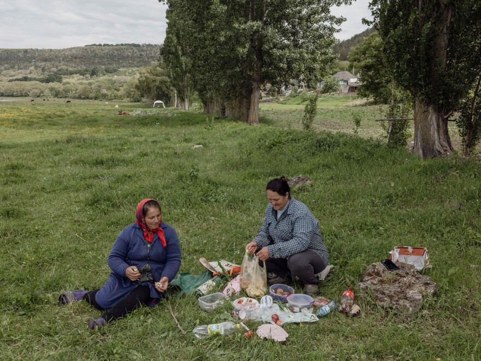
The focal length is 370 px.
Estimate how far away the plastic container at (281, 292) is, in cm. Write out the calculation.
Edges: (269, 292), (294, 292)
True size ~ 30.0 cm
Size in pixels = 294 - 269 = 25 px
Distance = focal length * true size / size in pixels = 370 * 30.0 / 25 = 444.0 cm
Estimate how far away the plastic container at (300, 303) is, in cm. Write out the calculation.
Edges: (287, 301), (314, 301)
True size ~ 30.1 cm
Size in pixels = 314 - 287 = 27 px
Distance = focal length * true size / size in pixels = 370 * 30.1 / 27 = 412.5 cm
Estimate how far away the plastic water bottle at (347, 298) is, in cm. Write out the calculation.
Edges: (349, 286), (345, 312)
True size ~ 28.9 cm
Size in pixels = sqrt((349 - 345)**2 + (312 - 286)**2) = 26 px
Distance = focal length * true size / size in pixels = 370 * 28.9 / 26 = 411.3 cm
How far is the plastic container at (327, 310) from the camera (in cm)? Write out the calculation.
Edges: (316, 316), (336, 303)
True size ~ 25.1 cm
Size in pixels = sqrt((336 - 316)**2 + (316 - 303)**2) = 24 px
Distance = focal length * true size / size in pixels = 370 * 25.1 / 24 = 387.0 cm
